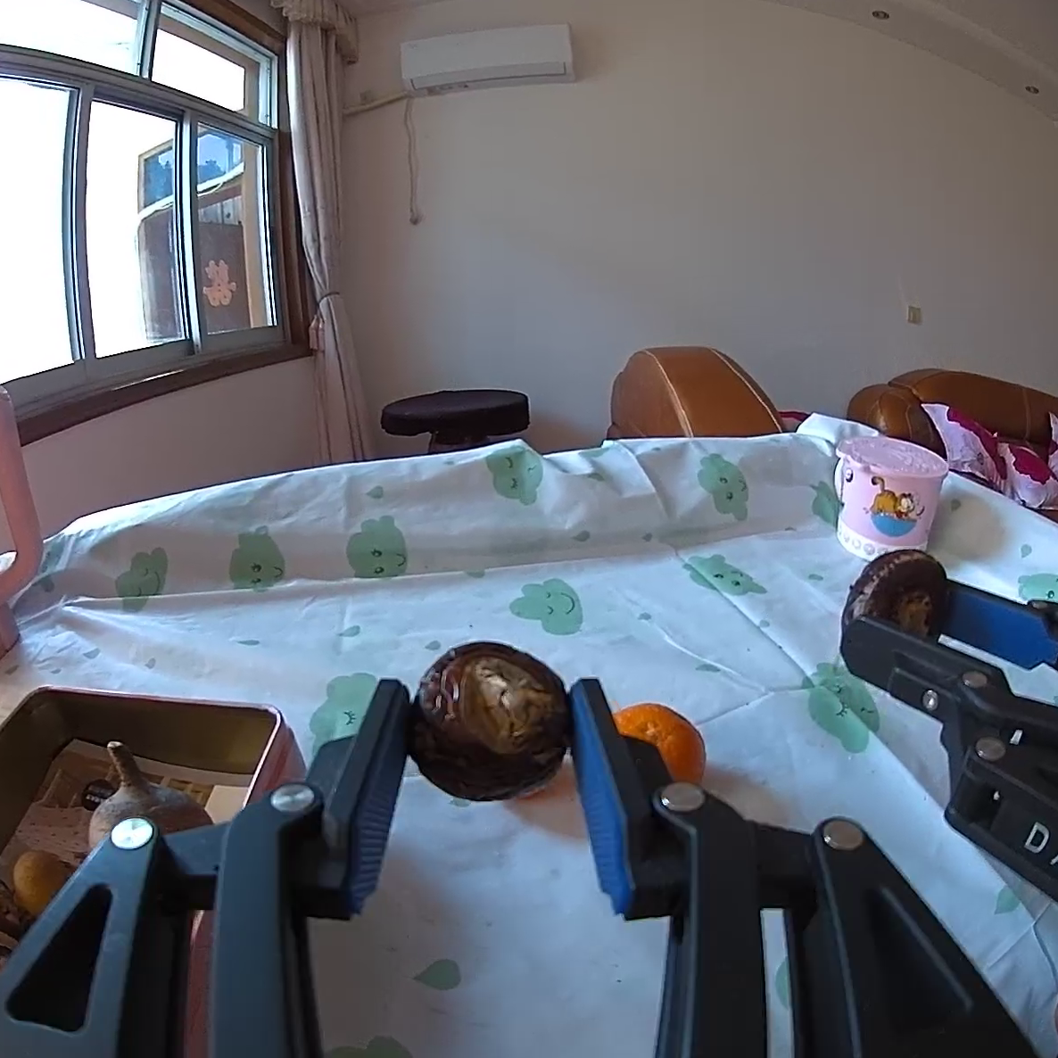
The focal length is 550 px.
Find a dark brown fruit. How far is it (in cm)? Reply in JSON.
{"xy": [491, 733], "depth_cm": 10.7}
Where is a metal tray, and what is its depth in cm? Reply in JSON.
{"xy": [173, 721], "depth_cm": 19.4}
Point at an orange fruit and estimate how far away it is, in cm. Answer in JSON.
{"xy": [659, 725], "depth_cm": 18.7}
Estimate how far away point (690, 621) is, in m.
0.305
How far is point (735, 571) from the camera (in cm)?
35.8
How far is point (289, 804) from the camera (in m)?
0.074
